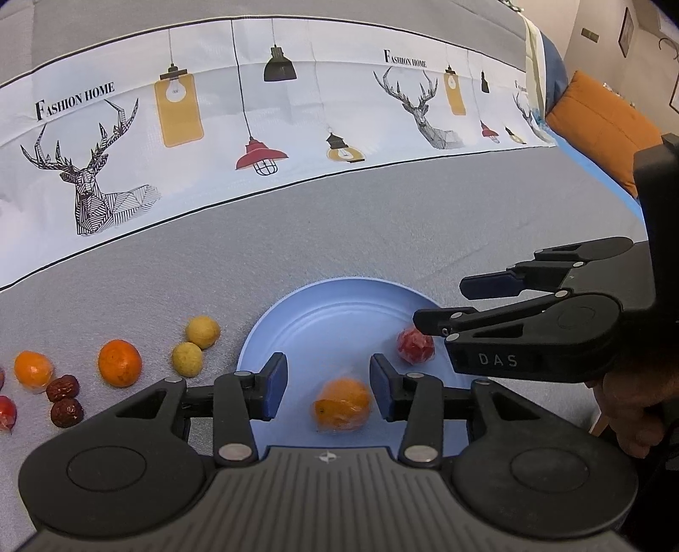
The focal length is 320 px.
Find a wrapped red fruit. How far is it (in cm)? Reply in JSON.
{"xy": [415, 345], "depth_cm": 24.9}
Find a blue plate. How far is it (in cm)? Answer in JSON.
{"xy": [322, 315], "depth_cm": 27.6}
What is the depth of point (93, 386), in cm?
20.1
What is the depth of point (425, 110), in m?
0.595
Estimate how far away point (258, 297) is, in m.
0.291
